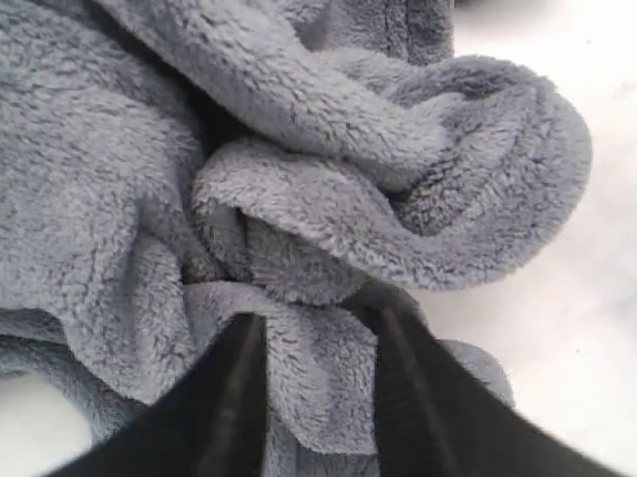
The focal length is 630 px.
Which of these two is further from the camera: the spot at pixel (417,115), the towel at (294,130)? the spot at pixel (417,115)
Which of these two is further from the camera: the spot at pixel (420,135), the spot at pixel (5,467)? the spot at pixel (5,467)
Which of these two is further from the camera: the spot at pixel (211,406), the spot at pixel (188,347)? the spot at pixel (188,347)
